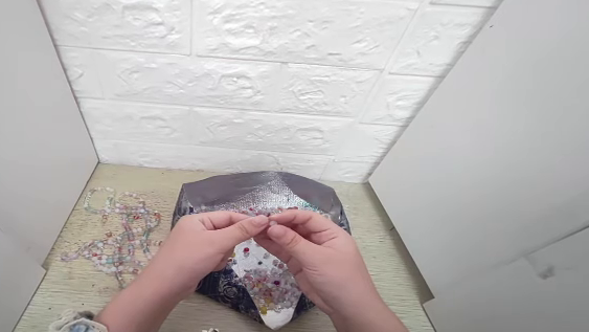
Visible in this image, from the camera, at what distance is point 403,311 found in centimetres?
36.1

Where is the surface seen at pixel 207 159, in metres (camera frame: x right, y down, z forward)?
(-0.123, -0.014, 0.471)

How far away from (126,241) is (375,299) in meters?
0.260

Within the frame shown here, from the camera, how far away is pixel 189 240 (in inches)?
9.08

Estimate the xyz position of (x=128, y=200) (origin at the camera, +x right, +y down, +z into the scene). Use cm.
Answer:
(-21.2, 5.6, 39.3)

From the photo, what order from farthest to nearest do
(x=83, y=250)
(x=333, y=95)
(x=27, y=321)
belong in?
(x=333, y=95)
(x=83, y=250)
(x=27, y=321)

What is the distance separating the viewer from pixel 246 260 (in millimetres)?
358

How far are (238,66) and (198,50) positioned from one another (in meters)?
0.045

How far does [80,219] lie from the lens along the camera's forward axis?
348 millimetres

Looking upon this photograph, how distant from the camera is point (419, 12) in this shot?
1.141 ft

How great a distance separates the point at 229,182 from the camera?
41.1 cm

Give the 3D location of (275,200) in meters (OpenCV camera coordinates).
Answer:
(-0.024, 0.059, 0.433)

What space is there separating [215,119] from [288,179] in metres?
0.133

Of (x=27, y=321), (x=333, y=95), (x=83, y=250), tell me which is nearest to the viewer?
(x=27, y=321)

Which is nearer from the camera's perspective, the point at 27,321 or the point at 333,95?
the point at 27,321

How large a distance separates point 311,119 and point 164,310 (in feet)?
1.061

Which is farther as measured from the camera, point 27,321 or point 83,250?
point 83,250

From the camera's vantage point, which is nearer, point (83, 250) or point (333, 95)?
point (83, 250)

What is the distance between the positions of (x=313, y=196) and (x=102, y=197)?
27.7cm

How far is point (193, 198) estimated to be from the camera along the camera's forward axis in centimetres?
40.4

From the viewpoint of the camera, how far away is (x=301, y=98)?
40.3 cm

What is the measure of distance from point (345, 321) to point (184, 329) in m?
0.147

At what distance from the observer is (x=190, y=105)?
39.4 cm
